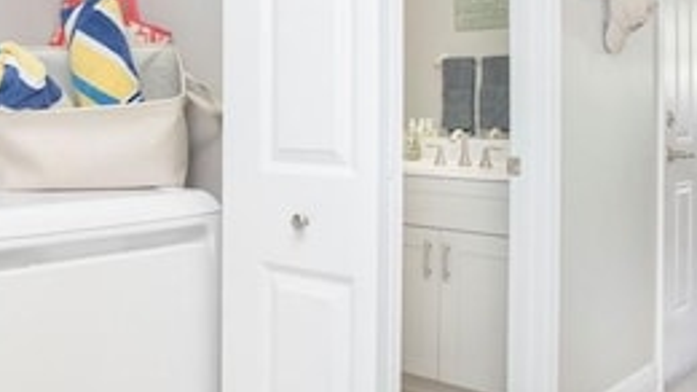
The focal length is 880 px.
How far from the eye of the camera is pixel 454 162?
3347mm

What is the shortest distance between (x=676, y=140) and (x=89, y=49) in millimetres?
2633

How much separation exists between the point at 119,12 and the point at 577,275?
1.72 m

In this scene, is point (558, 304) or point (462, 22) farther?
point (462, 22)

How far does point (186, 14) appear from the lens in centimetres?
195

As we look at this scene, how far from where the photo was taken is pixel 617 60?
3.14 m

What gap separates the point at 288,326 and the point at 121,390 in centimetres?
33

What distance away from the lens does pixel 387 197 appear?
5.07ft

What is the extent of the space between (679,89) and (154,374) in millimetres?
2724

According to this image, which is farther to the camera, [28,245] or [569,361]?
[569,361]

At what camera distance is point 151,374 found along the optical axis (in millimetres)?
1631

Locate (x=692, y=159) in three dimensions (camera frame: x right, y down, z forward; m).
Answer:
(1.34, -0.16, 3.81)

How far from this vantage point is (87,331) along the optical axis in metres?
1.49

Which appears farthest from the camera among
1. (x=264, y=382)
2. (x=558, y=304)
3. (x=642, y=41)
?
(x=642, y=41)

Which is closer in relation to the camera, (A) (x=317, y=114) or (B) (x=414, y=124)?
(A) (x=317, y=114)

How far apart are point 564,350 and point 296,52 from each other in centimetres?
161

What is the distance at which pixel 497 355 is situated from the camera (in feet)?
10.3

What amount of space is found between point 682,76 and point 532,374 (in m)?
1.60

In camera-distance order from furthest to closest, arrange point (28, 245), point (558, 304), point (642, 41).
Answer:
point (642, 41) > point (558, 304) > point (28, 245)

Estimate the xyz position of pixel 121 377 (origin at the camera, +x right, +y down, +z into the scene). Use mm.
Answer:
(-407, 323, 1568)

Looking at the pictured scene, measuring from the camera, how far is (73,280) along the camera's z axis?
1464 mm

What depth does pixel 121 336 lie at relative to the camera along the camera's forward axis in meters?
1.56

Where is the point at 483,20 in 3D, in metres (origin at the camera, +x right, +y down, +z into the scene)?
(0.50, -0.67, 3.42)
